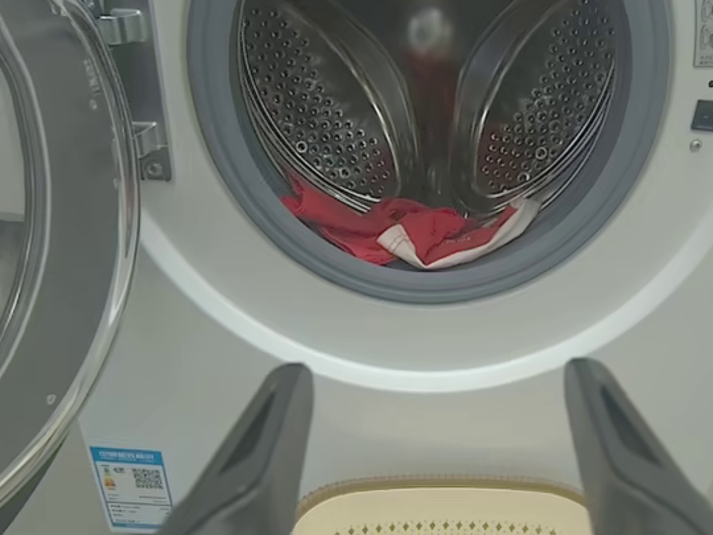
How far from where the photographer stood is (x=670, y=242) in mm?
460

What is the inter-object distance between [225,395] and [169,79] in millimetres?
244

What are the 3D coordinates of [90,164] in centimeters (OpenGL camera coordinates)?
(-12.3, 4.7, -32.0)

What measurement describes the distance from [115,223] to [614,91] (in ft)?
1.078

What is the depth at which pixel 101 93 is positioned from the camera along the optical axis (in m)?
0.304

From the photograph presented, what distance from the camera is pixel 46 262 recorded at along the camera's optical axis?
33.2cm

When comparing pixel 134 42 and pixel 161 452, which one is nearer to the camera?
pixel 134 42

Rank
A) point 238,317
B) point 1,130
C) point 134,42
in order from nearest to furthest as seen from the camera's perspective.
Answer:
point 1,130 → point 134,42 → point 238,317

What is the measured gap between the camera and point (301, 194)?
51.2 centimetres

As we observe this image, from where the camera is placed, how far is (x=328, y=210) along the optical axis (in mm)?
528

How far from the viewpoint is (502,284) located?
0.488 metres

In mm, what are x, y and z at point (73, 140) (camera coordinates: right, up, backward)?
(-129, 58, -317)

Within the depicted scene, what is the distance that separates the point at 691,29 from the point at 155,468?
1.778 ft

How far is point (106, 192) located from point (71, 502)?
50.2 centimetres

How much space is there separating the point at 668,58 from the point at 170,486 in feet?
1.728

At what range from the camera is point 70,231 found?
32.9cm

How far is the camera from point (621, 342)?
483mm

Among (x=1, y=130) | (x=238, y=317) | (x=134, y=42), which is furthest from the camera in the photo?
(x=238, y=317)

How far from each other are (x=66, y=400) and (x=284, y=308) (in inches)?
9.59

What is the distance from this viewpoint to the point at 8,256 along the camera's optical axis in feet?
1.072

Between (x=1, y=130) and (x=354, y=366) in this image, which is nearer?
(x=1, y=130)

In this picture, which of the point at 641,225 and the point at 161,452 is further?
the point at 161,452

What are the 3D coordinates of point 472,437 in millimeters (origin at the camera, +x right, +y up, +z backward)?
(99, -146, -538)
